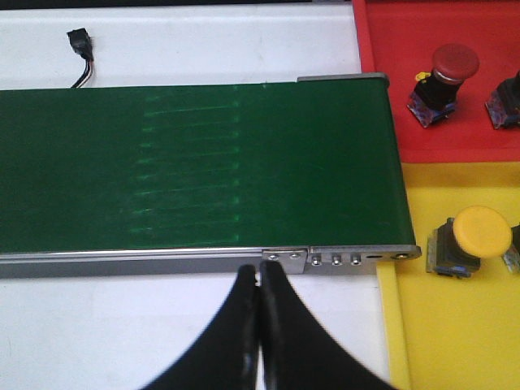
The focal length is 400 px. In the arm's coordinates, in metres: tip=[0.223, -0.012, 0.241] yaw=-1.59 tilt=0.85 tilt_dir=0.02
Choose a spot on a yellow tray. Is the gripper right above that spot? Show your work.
Yellow tray: at (453, 332)
Going straight down, the gripper lands at: (282, 360)
Gap right in the image ≈ 0.136 m
Gap up in the image ≈ 0.019 m
Image right, in the arm's axes = (cos(yaw), sin(yaw)) = (cos(-1.59), sin(-1.59)) = (-0.019, -1.000)
Image up, in the arm's axes = (-sin(yaw), cos(yaw)) = (1.000, -0.019)
Move = gap right * image right + gap up * image up = 0.136 * (-0.019, -1.000) + 0.019 * (1.000, -0.019) = (0.016, -0.136) m
Goal = tip + move = (0.223, -0.012) + (0.016, -0.136) = (0.239, -0.148) m
Length of the move = sqrt(0.016^2 + (-0.136)^2) = 0.137 m
Lined up (within 0.02 m)? 0.137 >= 0.02, so no
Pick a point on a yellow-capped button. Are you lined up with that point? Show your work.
Yellow-capped button: at (483, 233)
Going straight down, the gripper lands at: (282, 360)
Gap right in the image ≈ 0.141 m
Gap up in the image ≈ 0.072 m
Image right, in the arm's axes = (cos(yaw), sin(yaw)) = (cos(-1.59), sin(-1.59)) = (-0.019, -1.000)
Image up, in the arm's axes = (-sin(yaw), cos(yaw)) = (1.000, -0.019)
Move = gap right * image right + gap up * image up = 0.141 * (-0.019, -1.000) + 0.072 * (1.000, -0.019) = (0.069, -0.142) m
Goal = tip + move = (0.223, -0.012) + (0.069, -0.142) = (0.292, -0.154) m
Length of the move = sqrt(0.069^2 + (-0.142)^2) = 0.158 m
Lined up (within 0.02 m)? 0.158 >= 0.02, so no
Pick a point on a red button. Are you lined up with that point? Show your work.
Red button: at (456, 60)
Going straight down, the gripper lands at: (282, 360)
Gap right in the image ≈ 0.157 m
Gap up in the image ≈ 0.225 m
Image right, in the arm's axes = (cos(yaw), sin(yaw)) = (cos(-1.59), sin(-1.59)) = (-0.019, -1.000)
Image up, in the arm's axes = (-sin(yaw), cos(yaw)) = (1.000, -0.019)
Move = gap right * image right + gap up * image up = 0.157 * (-0.019, -1.000) + 0.225 * (1.000, -0.019) = (0.222, -0.161) m
Goal = tip + move = (0.223, -0.012) + (0.222, -0.161) = (0.445, -0.173) m
Length of the move = sqrt(0.222^2 + (-0.161)^2) = 0.274 m
Lined up (within 0.02 m)? 0.274 >= 0.02, so no
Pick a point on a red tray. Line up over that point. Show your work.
Red tray: at (400, 32)
Going straight down, the gripper lands at: (282, 360)
Gap right in the image ≈ 0.147 m
Gap up in the image ≈ 0.341 m
Image right, in the arm's axes = (cos(yaw), sin(yaw)) = (cos(-1.59), sin(-1.59)) = (-0.019, -1.000)
Image up, in the arm's axes = (-sin(yaw), cos(yaw)) = (1.000, -0.019)
Move = gap right * image right + gap up * image up = 0.147 * (-0.019, -1.000) + 0.341 * (1.000, -0.019) = (0.338, -0.153) m
Goal = tip + move = (0.223, -0.012) + (0.338, -0.153) = (0.561, -0.165) m
Length of the move = sqrt(0.338^2 + (-0.153)^2) = 0.371 m
Lined up before the move (within 0.02 m)? 0.371 >= 0.02, so no
